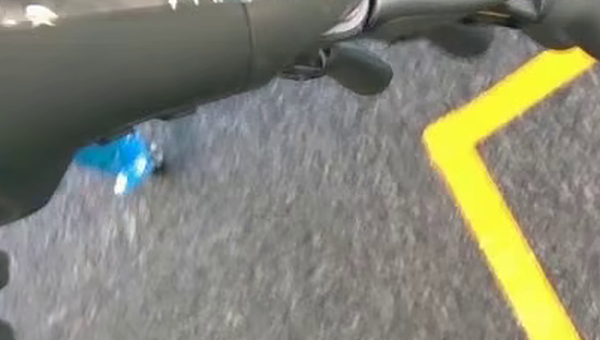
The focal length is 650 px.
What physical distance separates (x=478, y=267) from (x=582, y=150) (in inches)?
5.66

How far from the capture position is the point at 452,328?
567 mm

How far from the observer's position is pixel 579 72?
22.74 inches

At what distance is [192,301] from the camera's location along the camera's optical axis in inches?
28.11

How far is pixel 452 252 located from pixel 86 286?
43.7 centimetres

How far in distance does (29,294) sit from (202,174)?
0.264 metres

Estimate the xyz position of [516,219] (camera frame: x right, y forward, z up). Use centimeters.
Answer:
(19.8, 56.6, -4.5)

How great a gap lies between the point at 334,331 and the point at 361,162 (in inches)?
6.76

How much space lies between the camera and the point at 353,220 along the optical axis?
2.128 ft

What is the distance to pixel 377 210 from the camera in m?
0.638

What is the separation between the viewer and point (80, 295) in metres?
0.791

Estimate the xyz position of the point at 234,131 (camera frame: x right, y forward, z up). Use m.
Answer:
(-0.069, 0.756, 0.042)

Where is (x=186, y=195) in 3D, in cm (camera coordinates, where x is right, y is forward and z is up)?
(-12.2, 76.1, -3.0)

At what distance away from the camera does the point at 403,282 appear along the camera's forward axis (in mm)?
603

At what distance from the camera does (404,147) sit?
646 millimetres

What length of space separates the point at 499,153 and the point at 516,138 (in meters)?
0.022

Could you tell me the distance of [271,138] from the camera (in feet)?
2.389

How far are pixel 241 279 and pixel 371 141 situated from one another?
0.648ft
